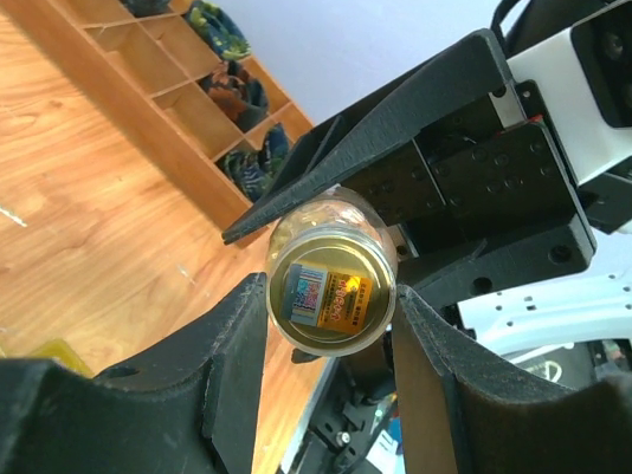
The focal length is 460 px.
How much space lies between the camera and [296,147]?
215mm

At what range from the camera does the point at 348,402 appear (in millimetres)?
487

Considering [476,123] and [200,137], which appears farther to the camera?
[200,137]

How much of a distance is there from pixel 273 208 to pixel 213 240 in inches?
12.84

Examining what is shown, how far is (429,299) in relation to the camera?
7.37 inches

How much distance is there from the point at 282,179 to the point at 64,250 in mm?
246

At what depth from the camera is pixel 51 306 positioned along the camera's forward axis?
1.102 ft

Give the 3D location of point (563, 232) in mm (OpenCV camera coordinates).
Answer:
(94, -2, 171)

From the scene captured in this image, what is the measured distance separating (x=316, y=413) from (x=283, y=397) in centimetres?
41.2

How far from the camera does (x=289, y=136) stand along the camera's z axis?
2.250 ft

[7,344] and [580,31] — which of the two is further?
[7,344]

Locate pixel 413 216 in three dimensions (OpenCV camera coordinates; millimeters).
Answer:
(46, -9, 217)

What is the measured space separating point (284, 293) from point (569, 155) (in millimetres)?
129

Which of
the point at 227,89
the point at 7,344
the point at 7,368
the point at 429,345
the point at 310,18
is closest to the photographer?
the point at 7,368

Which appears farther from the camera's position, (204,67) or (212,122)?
(204,67)

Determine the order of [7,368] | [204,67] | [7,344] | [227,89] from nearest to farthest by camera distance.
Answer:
[7,368]
[7,344]
[227,89]
[204,67]

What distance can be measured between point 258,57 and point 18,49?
1.166ft

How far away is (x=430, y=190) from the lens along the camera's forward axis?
0.206 metres

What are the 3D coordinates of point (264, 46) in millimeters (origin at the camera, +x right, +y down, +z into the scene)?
(-79, -292, 707)

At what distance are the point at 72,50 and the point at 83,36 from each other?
2.0 cm

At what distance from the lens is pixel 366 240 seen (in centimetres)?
13.7

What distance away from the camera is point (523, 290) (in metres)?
0.436

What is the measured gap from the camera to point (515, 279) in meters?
0.183
